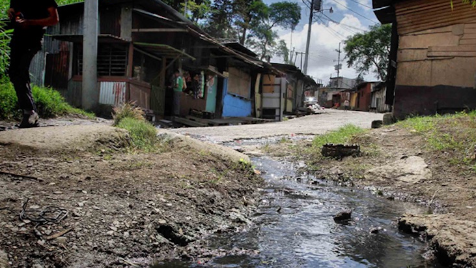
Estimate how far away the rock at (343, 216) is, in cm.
289.3
